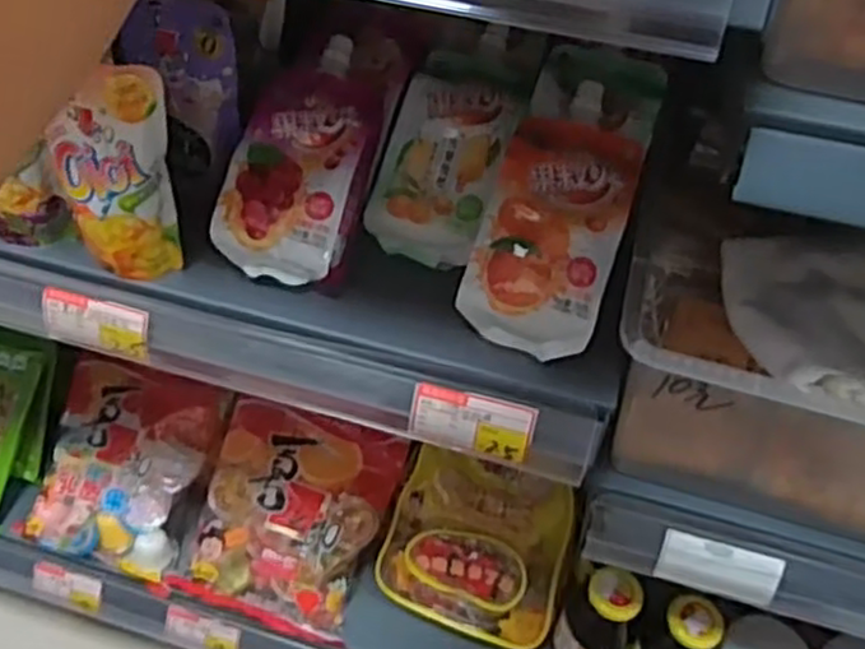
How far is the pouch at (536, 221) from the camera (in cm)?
51.4
